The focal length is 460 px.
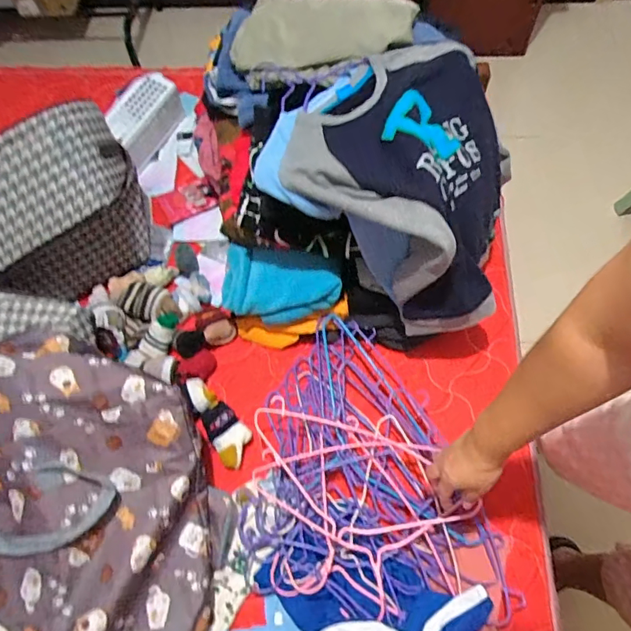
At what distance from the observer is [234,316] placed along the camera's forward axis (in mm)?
863

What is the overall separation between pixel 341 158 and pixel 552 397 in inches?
17.05

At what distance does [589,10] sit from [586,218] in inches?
35.74

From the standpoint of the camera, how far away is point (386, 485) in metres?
0.760

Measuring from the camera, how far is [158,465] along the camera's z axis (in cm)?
65.6

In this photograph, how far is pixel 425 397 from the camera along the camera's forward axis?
30.45 inches

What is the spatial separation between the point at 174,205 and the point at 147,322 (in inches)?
11.81

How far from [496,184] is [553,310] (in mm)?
1916

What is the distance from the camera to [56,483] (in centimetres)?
62.1

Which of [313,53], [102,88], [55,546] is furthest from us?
[102,88]

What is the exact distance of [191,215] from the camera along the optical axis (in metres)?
1.042

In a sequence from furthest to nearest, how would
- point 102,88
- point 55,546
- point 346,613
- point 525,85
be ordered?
point 525,85 → point 102,88 → point 346,613 → point 55,546

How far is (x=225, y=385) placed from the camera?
0.874 m

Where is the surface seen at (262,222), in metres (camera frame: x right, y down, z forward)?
(-0.083, -0.147, 0.735)

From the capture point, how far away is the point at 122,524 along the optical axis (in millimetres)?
648

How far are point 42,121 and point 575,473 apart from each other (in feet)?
3.259

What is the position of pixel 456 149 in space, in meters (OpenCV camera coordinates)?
(0.216, -0.255, 0.713)

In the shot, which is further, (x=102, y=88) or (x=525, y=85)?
(x=525, y=85)

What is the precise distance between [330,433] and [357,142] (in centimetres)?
46.0

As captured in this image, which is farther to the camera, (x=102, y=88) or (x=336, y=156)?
(x=102, y=88)

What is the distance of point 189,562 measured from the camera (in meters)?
0.681

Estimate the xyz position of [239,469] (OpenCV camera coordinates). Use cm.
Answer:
(-13.0, 26.4, 79.6)

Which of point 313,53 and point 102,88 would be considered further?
point 102,88
